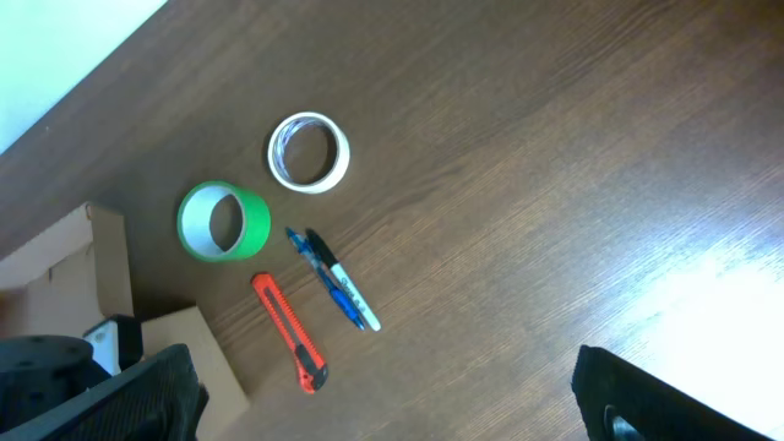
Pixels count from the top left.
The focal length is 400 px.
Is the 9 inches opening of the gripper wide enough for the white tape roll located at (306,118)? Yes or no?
yes

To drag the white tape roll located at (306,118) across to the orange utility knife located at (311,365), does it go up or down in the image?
down

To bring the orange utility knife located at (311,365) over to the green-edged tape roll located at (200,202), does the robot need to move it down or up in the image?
up

